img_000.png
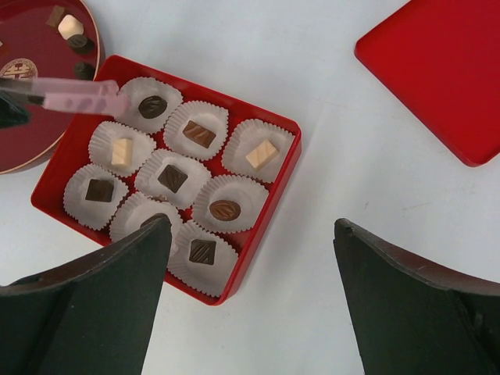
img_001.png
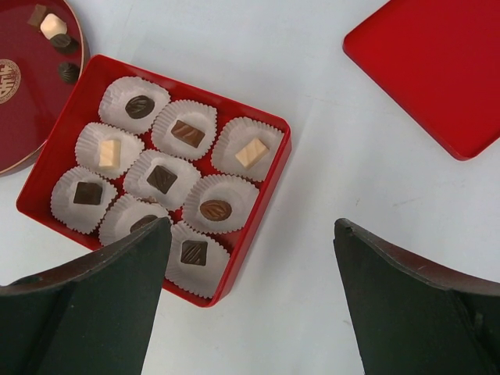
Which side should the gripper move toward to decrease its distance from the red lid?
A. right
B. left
B
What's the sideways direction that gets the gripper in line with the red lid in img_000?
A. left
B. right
B
